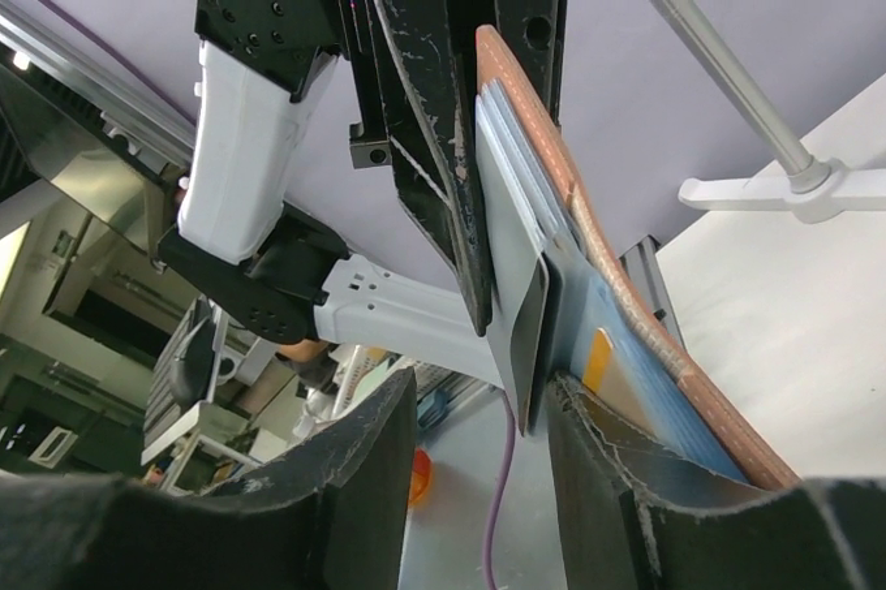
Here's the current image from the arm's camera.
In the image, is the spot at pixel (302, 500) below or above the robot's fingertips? below
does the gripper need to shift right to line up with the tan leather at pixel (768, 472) yes
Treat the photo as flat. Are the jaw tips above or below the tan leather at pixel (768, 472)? above
